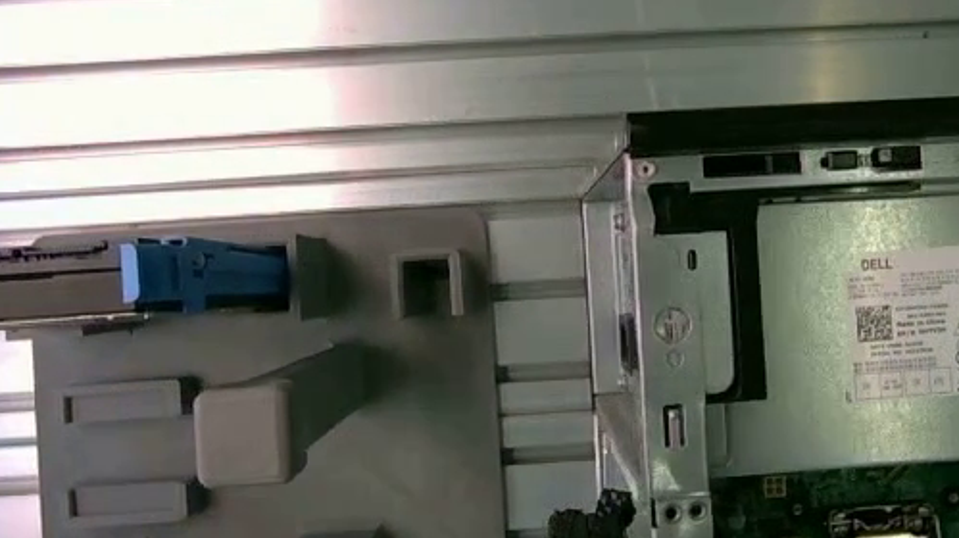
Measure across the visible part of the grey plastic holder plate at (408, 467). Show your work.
Real size ≈ 21.4 cm
Opposite edges: (41, 454), (496, 426)
Apparent size = √((496 - 41)² + (454 - 426)²) = 456 px
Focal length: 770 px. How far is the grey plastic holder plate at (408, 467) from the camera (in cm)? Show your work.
Depth = focal length · real size / apparent size = 770 · 21.4 / 456 = 36.1 cm
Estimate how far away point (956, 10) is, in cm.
37.8
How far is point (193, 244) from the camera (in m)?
0.24
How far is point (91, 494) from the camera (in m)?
0.35
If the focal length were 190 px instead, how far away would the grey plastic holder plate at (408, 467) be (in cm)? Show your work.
Depth = focal length · real size / apparent size = 190 · 21.4 / 456 = 8.9 cm
